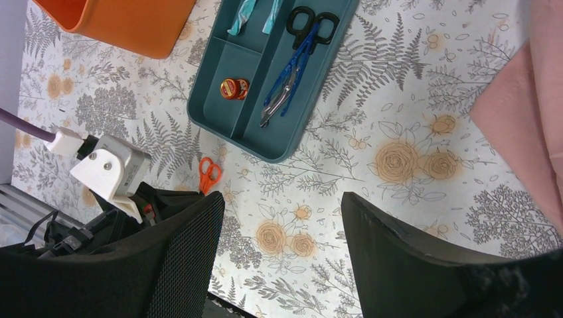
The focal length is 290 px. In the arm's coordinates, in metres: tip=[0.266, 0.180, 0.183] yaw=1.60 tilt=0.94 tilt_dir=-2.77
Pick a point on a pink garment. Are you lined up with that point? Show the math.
Pink garment: pixel (516, 112)
Spot straight below the gripper: (353, 176)
Gap right in the image ≈ 0.142 m
Gap up in the image ≈ 0.059 m
Image right, in the arm's axes = (cos(yaw), sin(yaw)) = (cos(1.60), sin(1.60)) = (-0.029, 1.000)
Image up, in the arm's axes = (-sin(yaw), cos(yaw)) = (-1.000, -0.029)
Move = gap right × image right + gap up × image up = 0.142 × (-0.029, 1.000) + 0.059 × (-1.000, -0.029) = (-0.063, 0.140) m
Goal = tip + move = (0.266, 0.180) + (-0.063, 0.140) = (0.203, 0.320) m
Distance to move = √((-0.063)² + 0.140²) = 0.154 m
Lined up (within 0.02 m)? 0.154 ≥ 0.02, so no
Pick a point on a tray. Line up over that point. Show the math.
Tray: pixel (249, 55)
Spot straight below the gripper: (353, 176)
Gap right in the image ≈ -0.127 m
Gap up in the image ≈ 0.149 m
Image right, in the arm's axes = (cos(yaw), sin(yaw)) = (cos(1.60), sin(1.60)) = (-0.029, 1.000)
Image up, in the arm's axes = (-sin(yaw), cos(yaw)) = (-1.000, -0.029)
Move = gap right × image right + gap up × image up = -0.127 × (-0.029, 1.000) + 0.149 × (-1.000, -0.029) = (-0.145, -0.131) m
Goal = tip + move = (0.266, 0.180) + (-0.145, -0.131) = (0.121, 0.049) m
Distance to move = √((-0.145)² + (-0.131)²) = 0.195 m
Lined up already (within 0.02 m)? 0.195 ≥ 0.02, so no
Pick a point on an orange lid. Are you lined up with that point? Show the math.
Orange lid: pixel (229, 85)
Spot straight below the gripper: (353, 176)
Gap right in the image ≈ -0.146 m
Gap up in the image ≈ 0.110 m
Image right, in the arm's axes = (cos(yaw), sin(yaw)) = (cos(1.60), sin(1.60)) = (-0.029, 1.000)
Image up, in the arm's axes = (-sin(yaw), cos(yaw)) = (-1.000, -0.029)
Move = gap right × image right + gap up × image up = -0.146 × (-0.029, 1.000) + 0.110 × (-1.000, -0.029) = (-0.106, -0.149) m
Goal = tip + move = (0.266, 0.180) + (-0.106, -0.149) = (0.160, 0.031) m
Distance to move = √((-0.106)² + (-0.149)²) = 0.183 m
Lined up (within 0.02 m)? 0.183 ≥ 0.02, so no
